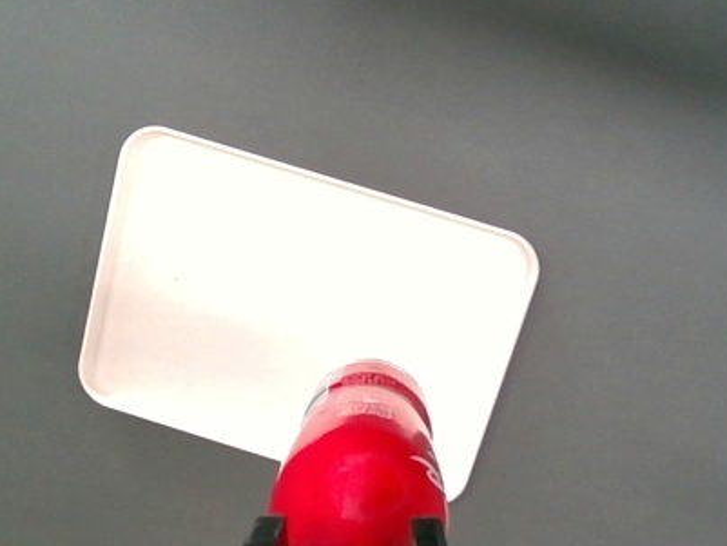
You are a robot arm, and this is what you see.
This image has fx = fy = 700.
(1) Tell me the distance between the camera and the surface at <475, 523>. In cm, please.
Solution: About 64.6cm from the camera.
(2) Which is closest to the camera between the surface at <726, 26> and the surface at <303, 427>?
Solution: Looks like the surface at <303, 427>.
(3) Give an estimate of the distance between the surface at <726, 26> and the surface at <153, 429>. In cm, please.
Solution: I'd say 61.1cm.
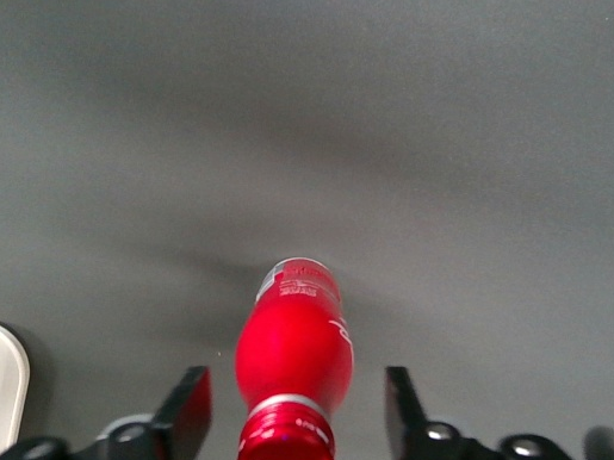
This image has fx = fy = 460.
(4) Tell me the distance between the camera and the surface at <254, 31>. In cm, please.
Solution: About 27.9cm from the camera.
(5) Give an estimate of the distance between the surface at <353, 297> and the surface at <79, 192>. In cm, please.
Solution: I'd say 18.6cm.
